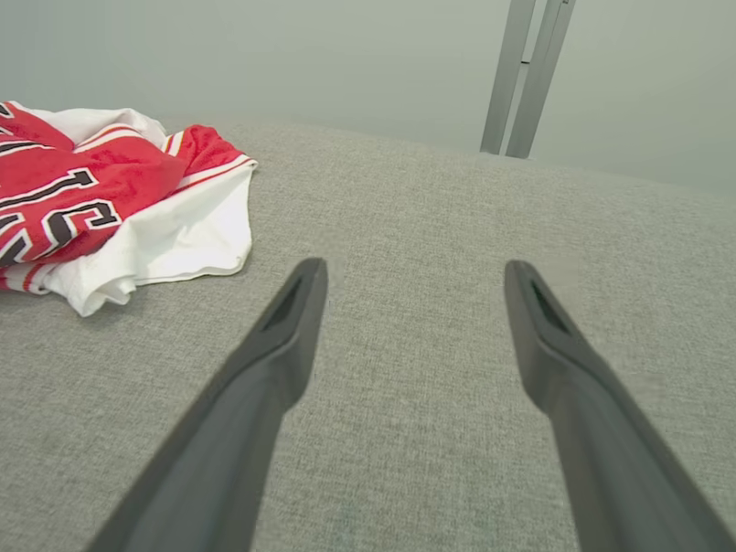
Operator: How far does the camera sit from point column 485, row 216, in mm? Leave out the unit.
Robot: 304
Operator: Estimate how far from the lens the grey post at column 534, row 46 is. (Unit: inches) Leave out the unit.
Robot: 23.0
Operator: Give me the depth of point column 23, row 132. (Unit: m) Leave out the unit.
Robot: 0.262
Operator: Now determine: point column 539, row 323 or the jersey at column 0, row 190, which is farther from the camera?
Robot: jersey at column 0, row 190
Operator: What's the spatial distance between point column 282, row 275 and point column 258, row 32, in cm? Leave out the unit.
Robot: 54.0
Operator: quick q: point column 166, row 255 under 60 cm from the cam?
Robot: Yes
